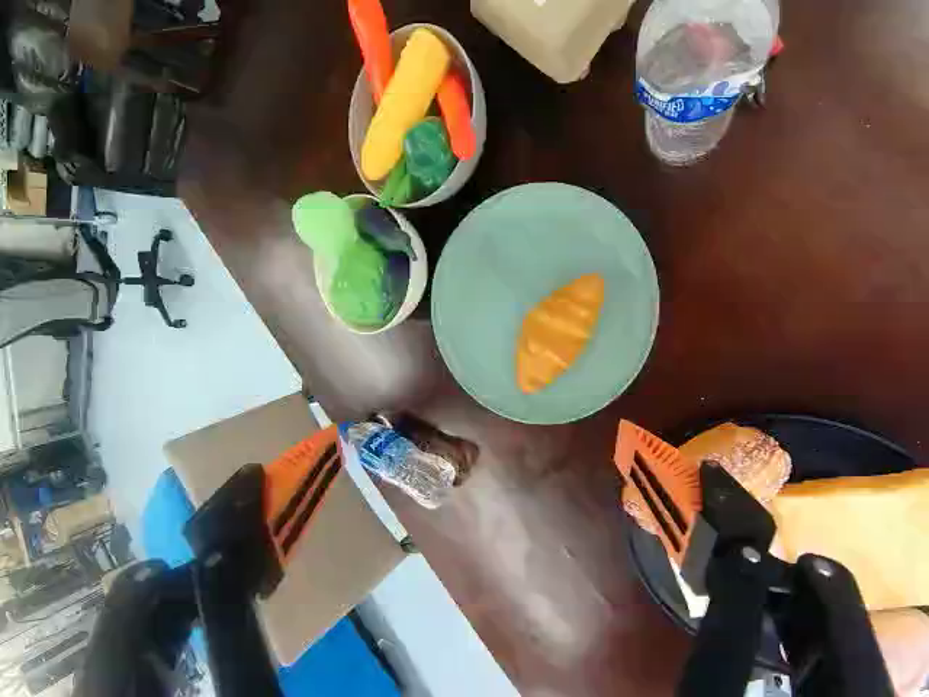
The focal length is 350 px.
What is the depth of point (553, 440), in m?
0.411
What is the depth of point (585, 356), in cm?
36.9
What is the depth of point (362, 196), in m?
0.403
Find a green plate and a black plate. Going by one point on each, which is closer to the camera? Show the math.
Green plate: at (533, 238), depth ~ 37.5 cm
Black plate: at (828, 449), depth ~ 28.9 cm
Compare the depths: 28.9 < 37.5
Closer: black plate
